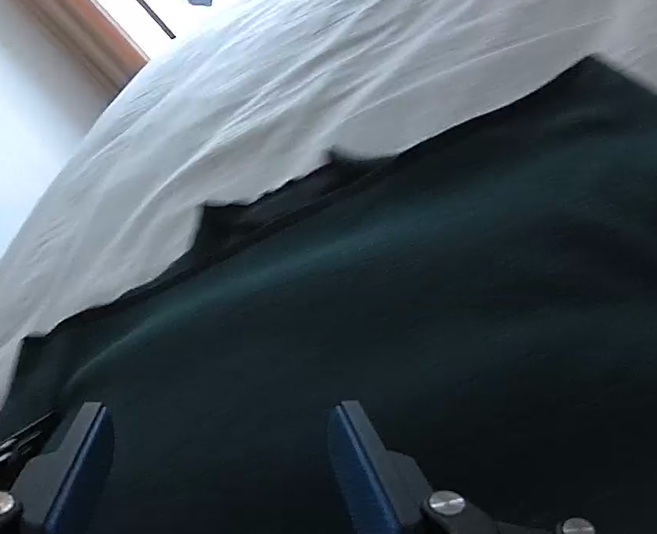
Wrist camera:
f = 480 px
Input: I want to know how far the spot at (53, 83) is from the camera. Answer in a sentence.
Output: The photo places the spot at (53, 83) at a depth of 77.7 inches.
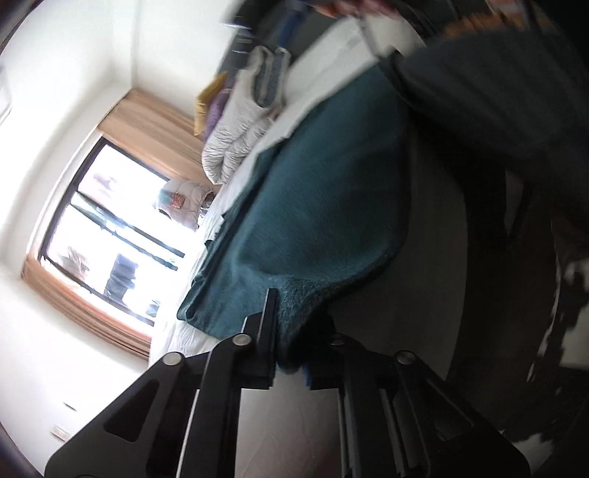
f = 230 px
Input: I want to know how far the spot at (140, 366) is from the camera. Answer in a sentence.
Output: The photo places the spot at (140, 366) at a depth of 68.5 inches.
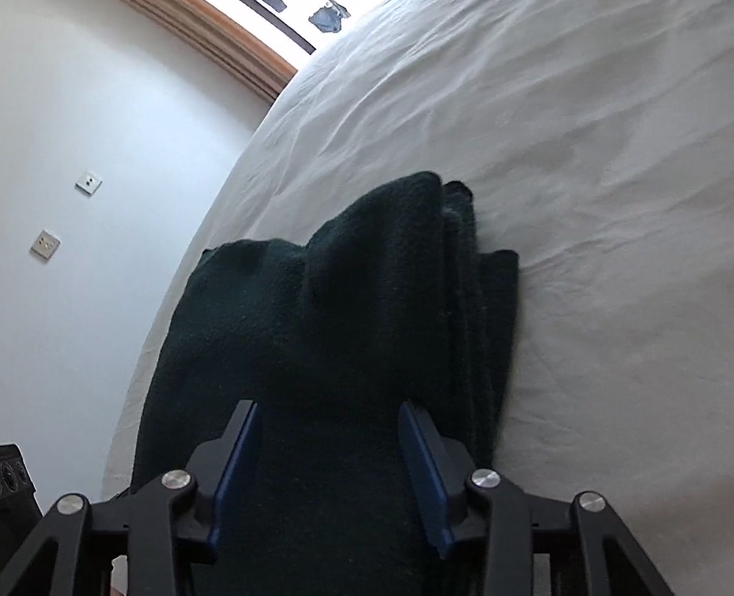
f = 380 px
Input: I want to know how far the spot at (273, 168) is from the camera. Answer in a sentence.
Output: The photo places the spot at (273, 168) at a depth of 22.8 inches.
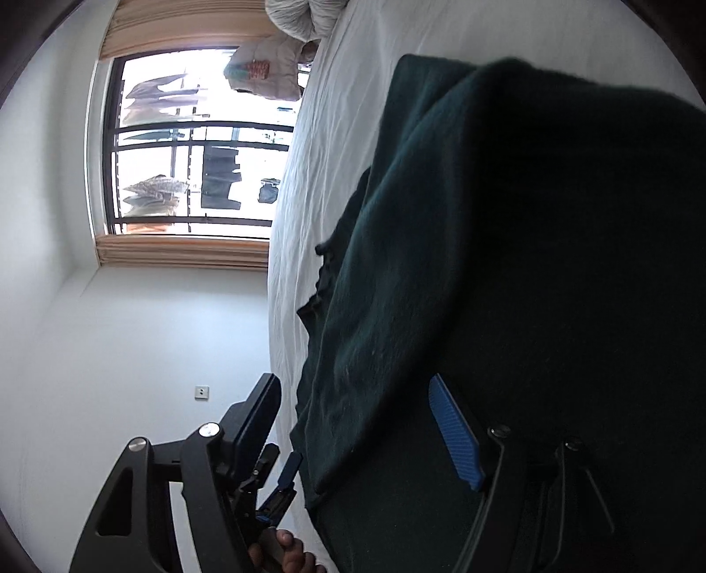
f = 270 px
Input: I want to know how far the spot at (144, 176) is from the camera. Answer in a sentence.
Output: The photo places the spot at (144, 176) at a depth of 80.8 inches.
